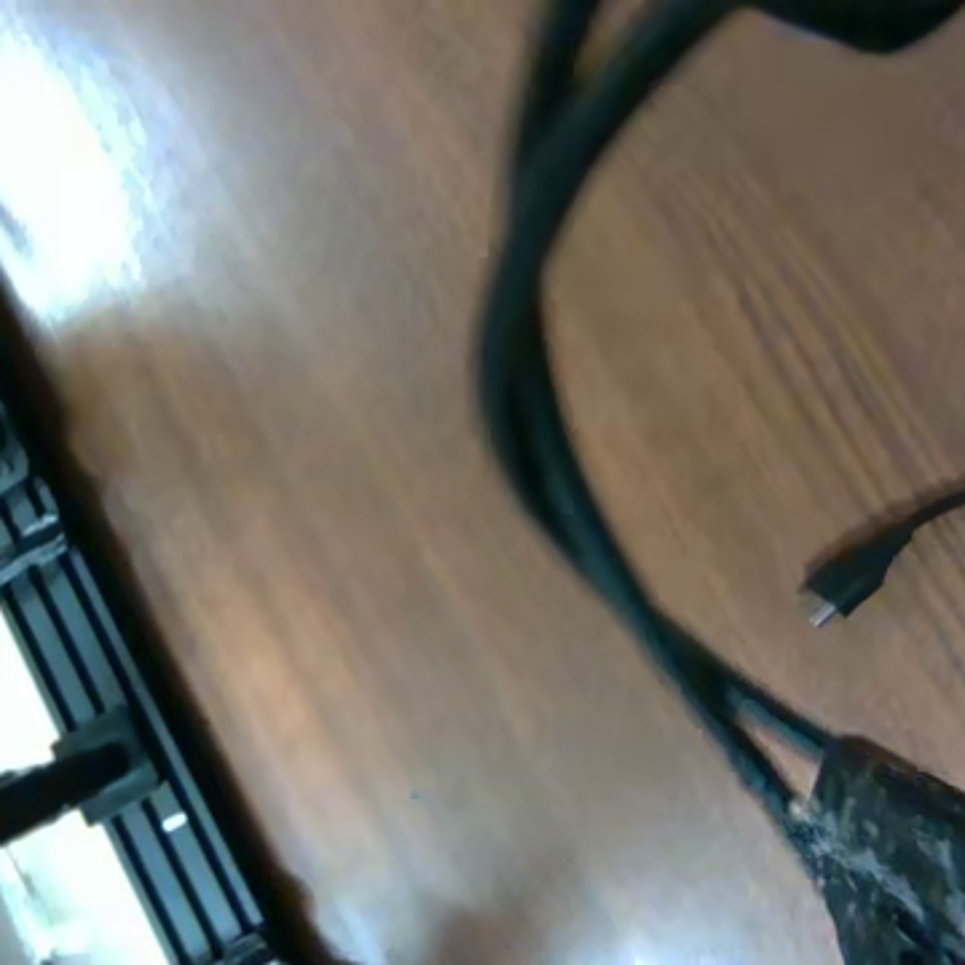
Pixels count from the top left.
Operator: Which side would I find the small plug at pixel (845, 577) on relative to my fingers, left or right? Tell me briefly.
Robot: Right!
Operator: Distance from the jaw tips to the small plug at pixel (845, 577) along the approach axis in cm? Tell me briefly.
Robot: 23.5 centimeters in the pointing direction.
